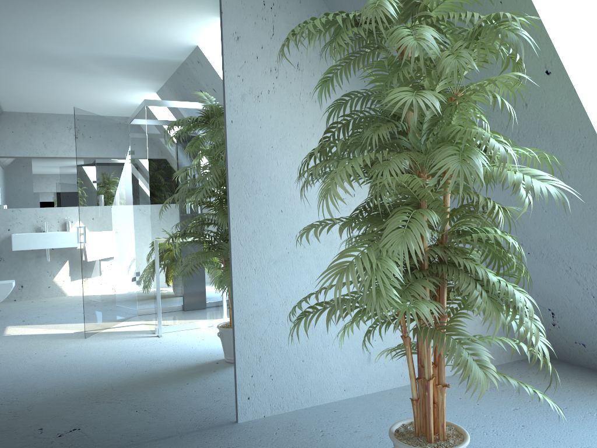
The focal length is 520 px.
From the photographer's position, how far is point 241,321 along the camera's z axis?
2656 mm

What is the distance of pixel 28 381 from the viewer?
7.38 ft

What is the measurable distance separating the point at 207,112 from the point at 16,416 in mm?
1622

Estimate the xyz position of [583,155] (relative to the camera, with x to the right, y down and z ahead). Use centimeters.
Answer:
(125, -30, 226)

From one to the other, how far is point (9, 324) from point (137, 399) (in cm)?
66

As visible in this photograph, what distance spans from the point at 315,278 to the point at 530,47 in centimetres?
152

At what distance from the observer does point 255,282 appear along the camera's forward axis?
2.69 m

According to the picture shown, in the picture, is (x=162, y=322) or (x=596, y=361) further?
(x=596, y=361)

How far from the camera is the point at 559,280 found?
294cm

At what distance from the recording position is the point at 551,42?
6.64ft

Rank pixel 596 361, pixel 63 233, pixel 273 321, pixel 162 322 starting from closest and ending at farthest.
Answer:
pixel 63 233 → pixel 162 322 → pixel 273 321 → pixel 596 361

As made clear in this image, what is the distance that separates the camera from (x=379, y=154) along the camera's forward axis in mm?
1604

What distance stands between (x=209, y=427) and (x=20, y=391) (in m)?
0.89

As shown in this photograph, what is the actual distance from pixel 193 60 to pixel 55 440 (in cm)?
187

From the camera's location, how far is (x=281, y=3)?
2.73 meters

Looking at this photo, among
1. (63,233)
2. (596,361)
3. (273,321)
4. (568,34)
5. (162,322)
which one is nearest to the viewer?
(568,34)

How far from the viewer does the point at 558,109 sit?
220cm

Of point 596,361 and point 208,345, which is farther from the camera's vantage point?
point 596,361

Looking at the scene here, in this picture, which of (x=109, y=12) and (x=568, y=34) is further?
(x=109, y=12)

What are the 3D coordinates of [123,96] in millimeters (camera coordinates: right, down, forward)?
(-815, -593, 2406)

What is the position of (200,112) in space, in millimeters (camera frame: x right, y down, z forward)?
(-485, -554, 2566)

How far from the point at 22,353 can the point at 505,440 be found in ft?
7.16

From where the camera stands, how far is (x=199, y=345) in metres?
2.58
